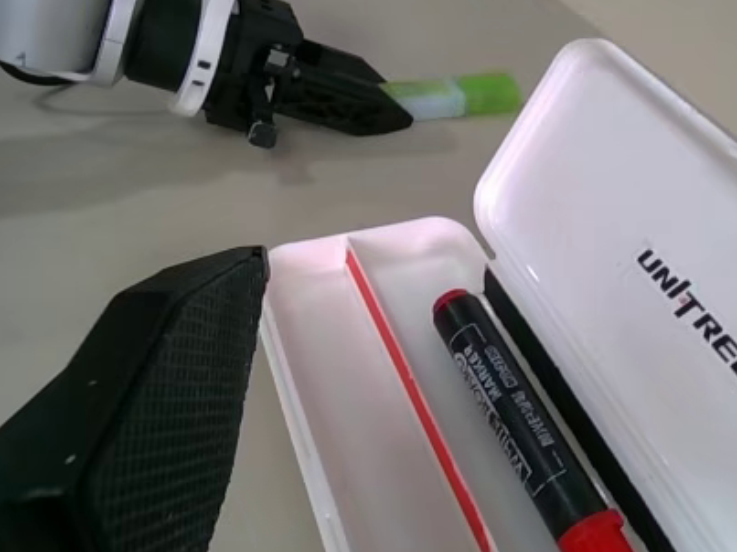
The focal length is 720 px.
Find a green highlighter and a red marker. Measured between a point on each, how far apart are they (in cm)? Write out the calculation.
Green highlighter: pixel (489, 92), depth ≈ 40.6 cm
Red marker: pixel (586, 529), depth ≈ 20.7 cm
Offset in the image plane ≈ 16.2 cm
Depth offset = 40.6 - 20.7 = 19.9 cm
Straight-line distance = sqrt(offset in the image plane^2 + depth offset^2) = sqrt(16.2^2 + 19.9^2) = 25.7 cm
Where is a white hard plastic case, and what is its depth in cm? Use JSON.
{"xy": [622, 211], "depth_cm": 23.9}
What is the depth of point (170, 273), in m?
0.084
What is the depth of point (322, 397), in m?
0.249
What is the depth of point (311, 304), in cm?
28.3
